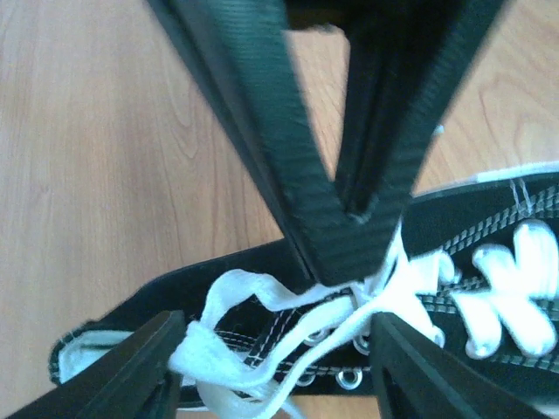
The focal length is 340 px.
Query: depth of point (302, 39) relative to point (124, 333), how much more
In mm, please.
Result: 109 mm
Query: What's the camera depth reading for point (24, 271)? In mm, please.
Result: 227 mm
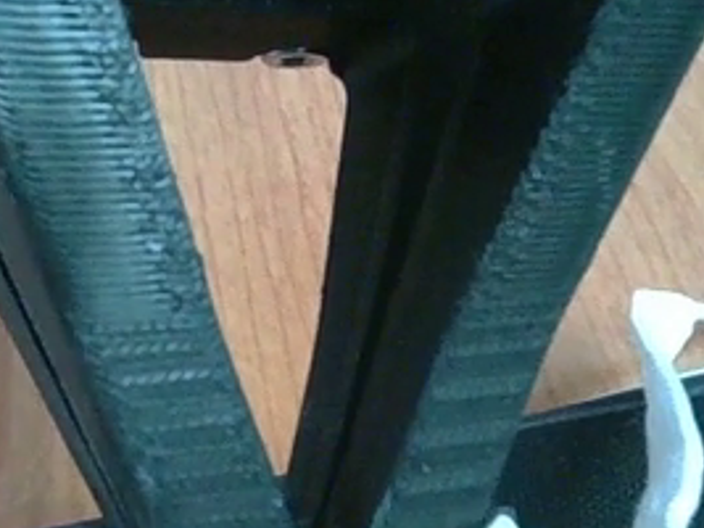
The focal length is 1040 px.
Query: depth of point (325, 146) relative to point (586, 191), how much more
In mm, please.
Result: 127 mm
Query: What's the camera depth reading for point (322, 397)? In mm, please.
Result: 91 mm
